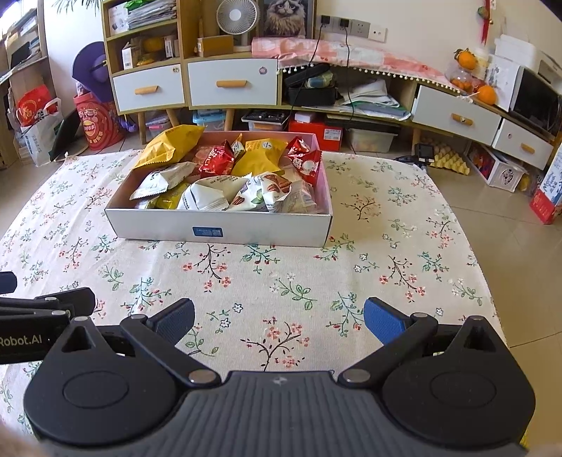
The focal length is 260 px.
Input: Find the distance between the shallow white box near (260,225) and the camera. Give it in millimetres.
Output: 257 millimetres
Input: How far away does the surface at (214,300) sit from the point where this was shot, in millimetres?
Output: 230 millimetres
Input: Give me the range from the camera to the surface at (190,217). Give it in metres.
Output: 0.25 metres
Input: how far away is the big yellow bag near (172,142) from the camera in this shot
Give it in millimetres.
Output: 302 millimetres
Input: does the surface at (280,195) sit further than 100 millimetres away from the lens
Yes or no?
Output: Yes
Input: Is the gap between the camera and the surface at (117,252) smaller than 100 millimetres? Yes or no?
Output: No
